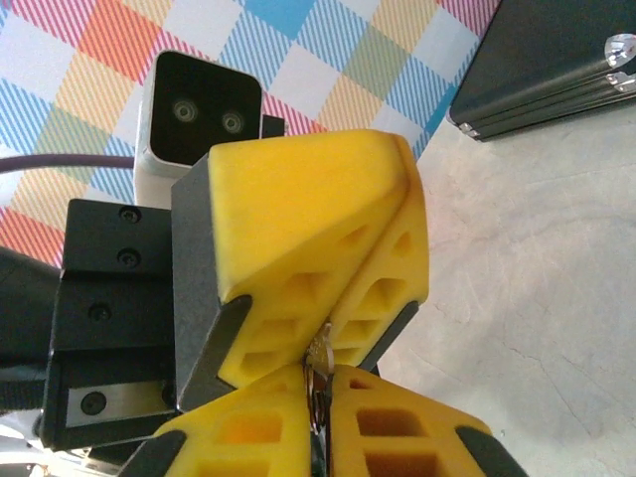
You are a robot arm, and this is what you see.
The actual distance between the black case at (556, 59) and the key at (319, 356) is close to 35.0 cm.
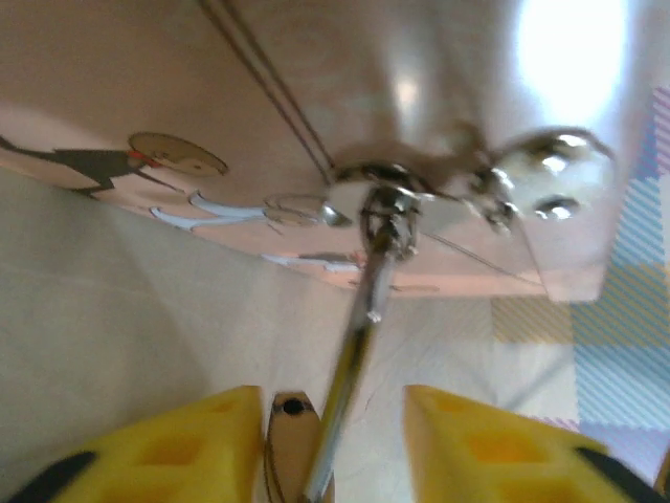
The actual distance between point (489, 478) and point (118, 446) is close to 5.6 cm.
